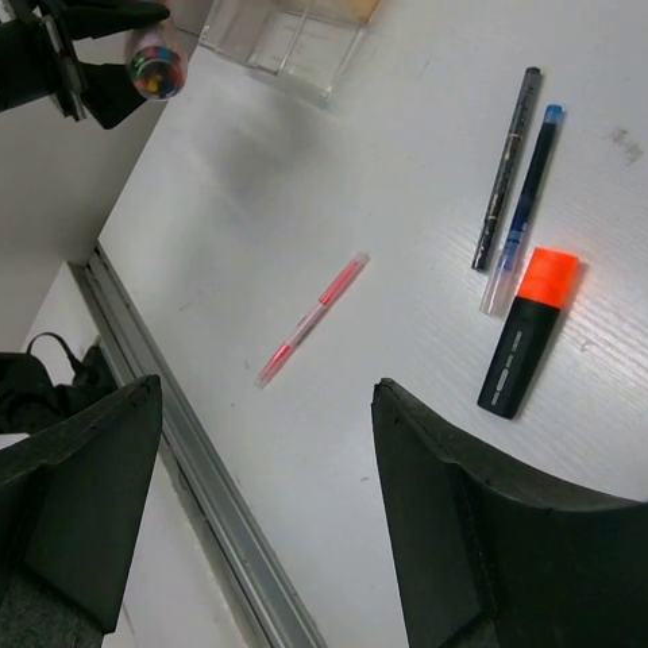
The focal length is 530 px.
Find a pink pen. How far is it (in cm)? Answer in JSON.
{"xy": [350, 273], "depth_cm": 43.5}
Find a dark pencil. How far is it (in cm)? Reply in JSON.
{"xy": [527, 95], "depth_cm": 35.3}
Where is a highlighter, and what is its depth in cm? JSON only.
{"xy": [551, 273], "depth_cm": 31.2}
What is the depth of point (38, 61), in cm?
39.0
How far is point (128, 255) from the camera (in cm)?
70.1
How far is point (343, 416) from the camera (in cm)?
41.4
